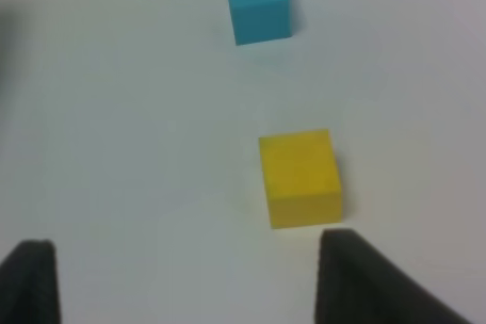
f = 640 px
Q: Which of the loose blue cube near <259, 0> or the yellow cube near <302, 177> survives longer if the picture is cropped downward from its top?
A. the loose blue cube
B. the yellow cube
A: B
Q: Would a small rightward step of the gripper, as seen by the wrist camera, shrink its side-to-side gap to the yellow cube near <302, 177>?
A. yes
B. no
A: A
